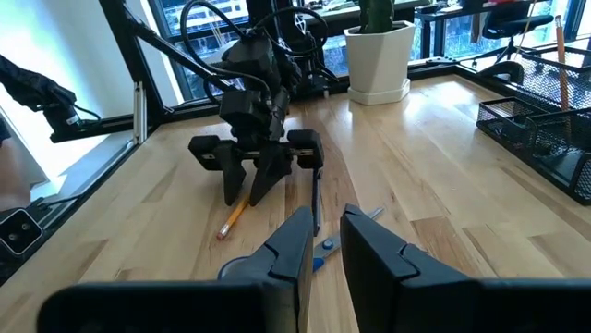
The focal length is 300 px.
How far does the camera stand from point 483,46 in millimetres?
3384

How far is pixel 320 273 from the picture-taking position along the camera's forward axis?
0.929 ft

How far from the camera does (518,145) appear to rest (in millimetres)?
401

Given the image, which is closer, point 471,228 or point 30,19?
point 471,228

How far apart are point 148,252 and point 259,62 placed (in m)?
0.260

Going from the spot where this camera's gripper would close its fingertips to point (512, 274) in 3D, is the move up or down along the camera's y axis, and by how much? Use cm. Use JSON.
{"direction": "down", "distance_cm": 7.0}

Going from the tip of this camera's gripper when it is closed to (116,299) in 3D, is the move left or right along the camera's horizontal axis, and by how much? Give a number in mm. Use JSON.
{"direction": "left", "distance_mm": 32}

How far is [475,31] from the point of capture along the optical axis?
3324mm

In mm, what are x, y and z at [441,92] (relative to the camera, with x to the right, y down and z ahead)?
(301, -165, 650)

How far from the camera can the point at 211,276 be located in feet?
0.984

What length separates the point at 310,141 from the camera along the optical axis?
0.397 meters

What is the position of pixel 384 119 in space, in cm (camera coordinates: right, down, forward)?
(15.5, -9.3, 57.1)

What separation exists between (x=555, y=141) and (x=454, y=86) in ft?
1.060

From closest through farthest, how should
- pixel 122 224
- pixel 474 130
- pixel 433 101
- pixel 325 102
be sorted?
pixel 122 224 → pixel 474 130 → pixel 433 101 → pixel 325 102

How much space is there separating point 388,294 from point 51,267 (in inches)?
16.88

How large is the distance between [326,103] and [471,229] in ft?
1.552

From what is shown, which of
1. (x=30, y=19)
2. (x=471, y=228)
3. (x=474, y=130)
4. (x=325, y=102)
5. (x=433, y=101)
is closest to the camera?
(x=471, y=228)

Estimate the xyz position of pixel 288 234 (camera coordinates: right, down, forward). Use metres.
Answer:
(-0.004, 0.017, 0.080)

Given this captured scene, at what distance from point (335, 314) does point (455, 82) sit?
24.94 inches

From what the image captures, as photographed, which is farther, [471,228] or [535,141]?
[535,141]

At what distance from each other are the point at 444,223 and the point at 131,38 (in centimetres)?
73.1

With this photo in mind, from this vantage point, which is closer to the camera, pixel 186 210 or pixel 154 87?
pixel 186 210

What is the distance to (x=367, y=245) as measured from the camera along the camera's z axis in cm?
7.4

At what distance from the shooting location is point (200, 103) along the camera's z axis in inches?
31.41

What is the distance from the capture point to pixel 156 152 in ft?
2.023

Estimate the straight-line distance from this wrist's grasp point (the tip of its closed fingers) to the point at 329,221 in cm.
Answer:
24.2

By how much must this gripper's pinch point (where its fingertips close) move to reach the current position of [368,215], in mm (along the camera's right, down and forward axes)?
(65, 34, 235)
